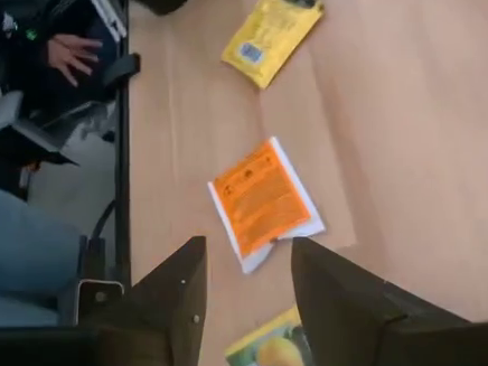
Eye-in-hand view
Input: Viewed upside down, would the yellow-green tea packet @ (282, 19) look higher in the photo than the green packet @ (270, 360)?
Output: no
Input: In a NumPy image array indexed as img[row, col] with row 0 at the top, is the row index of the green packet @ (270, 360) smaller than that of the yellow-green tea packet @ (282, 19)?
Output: no
